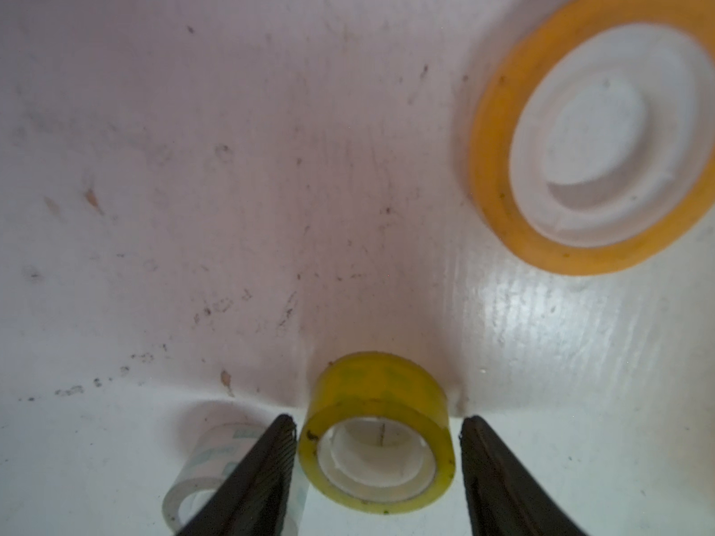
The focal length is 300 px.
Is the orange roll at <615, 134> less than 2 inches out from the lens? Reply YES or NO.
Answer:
NO.
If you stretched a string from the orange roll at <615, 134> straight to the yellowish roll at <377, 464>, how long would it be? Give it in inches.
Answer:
About 4.3 inches.
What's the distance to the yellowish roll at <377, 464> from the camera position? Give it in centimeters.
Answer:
About 10.2 centimeters.
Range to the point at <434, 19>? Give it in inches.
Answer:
About 2.4 inches.
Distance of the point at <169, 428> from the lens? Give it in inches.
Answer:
About 4.6 inches.
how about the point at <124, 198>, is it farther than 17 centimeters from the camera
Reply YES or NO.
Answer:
NO.
